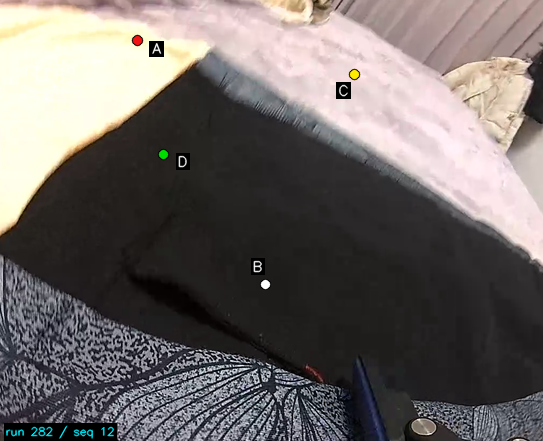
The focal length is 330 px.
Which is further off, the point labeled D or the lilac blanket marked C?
The lilac blanket marked C
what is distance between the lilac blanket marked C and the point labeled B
567 millimeters
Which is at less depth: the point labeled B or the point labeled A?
The point labeled B
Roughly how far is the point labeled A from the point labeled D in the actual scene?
237 millimeters
